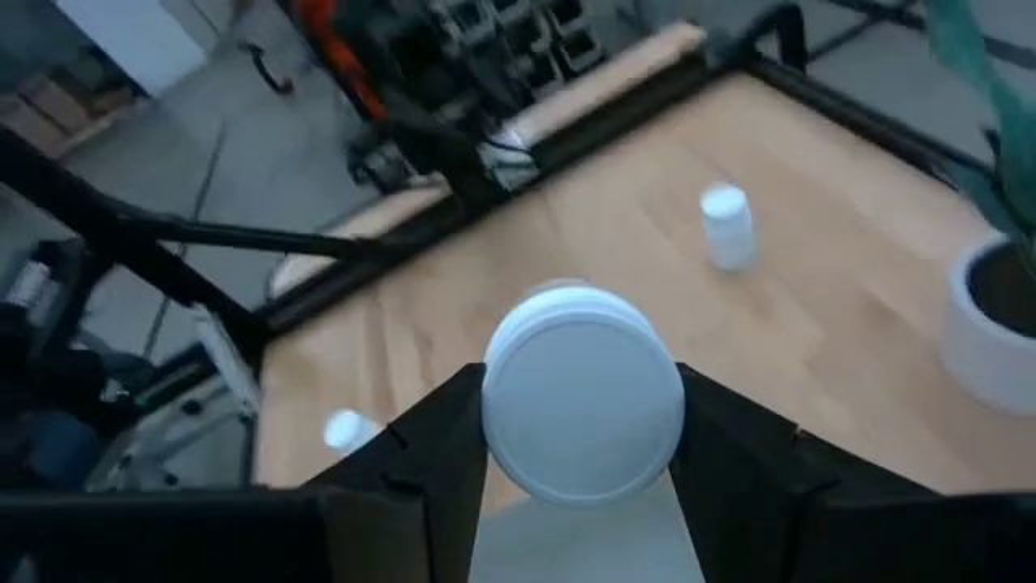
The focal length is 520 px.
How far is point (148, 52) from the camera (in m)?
4.309
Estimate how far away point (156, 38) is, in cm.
428.3
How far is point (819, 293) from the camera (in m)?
0.424
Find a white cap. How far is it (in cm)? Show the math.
Pixel: (580, 386)
Opposite edges: (583, 285), (583, 506)
Span in the image = 506 - 285 = 221 px
Physical span ≈ 3.8 cm
Depth = focal length × physical span / span in the image = 520 × 3.8 / 221 = 8.9 cm
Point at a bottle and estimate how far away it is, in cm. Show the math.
Pixel: (724, 201)
Opposite edges: (721, 183), (734, 270)
Span in the image = √((734 - 721)² + (270 - 183)²) = 88 px
Physical span ≈ 7.9 cm
Depth = focal length × physical span / span in the image = 520 × 7.9 / 88 = 46.7 cm
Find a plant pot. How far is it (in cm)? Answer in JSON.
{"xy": [988, 339], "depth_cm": 29.4}
